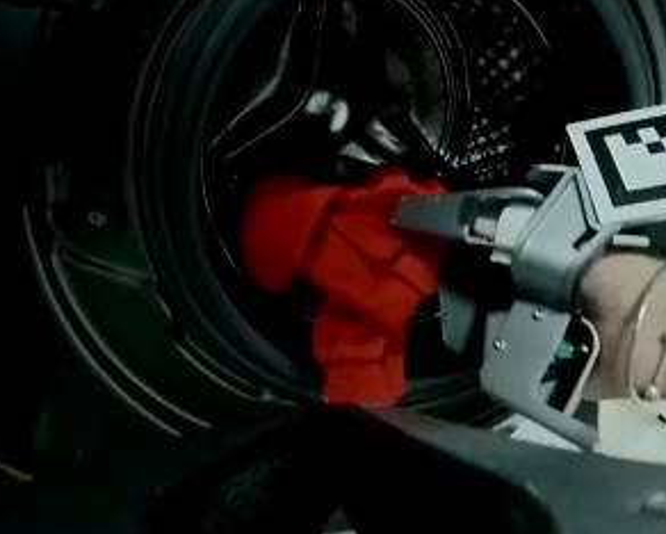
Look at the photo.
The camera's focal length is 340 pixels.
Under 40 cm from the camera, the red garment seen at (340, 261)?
Yes.
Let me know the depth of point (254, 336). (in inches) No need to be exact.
It's 9 in away.
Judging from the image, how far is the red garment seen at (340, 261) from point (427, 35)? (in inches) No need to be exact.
About 20 in.
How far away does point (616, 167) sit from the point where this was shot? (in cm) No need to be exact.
Estimated at 12 cm.
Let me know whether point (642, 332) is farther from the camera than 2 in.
Yes.
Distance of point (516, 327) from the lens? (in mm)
It's 143 mm away.
